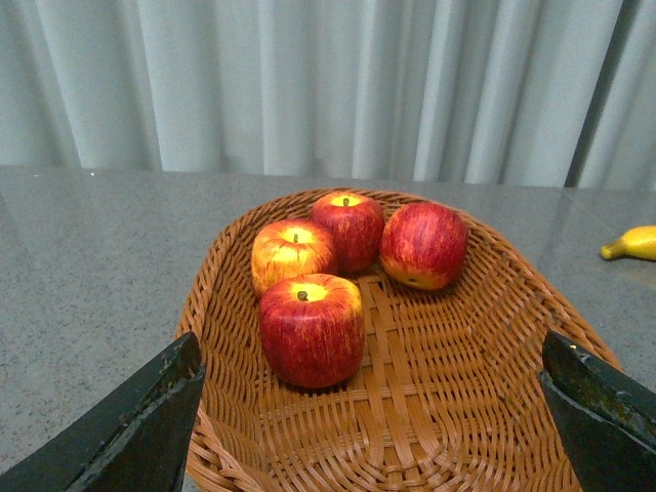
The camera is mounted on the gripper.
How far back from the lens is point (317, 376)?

24.5cm

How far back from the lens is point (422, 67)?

59.2cm

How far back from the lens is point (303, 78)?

59.7cm

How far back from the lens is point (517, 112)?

63.2cm

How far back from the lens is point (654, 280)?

41.6cm

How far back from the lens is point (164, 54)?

57.1cm

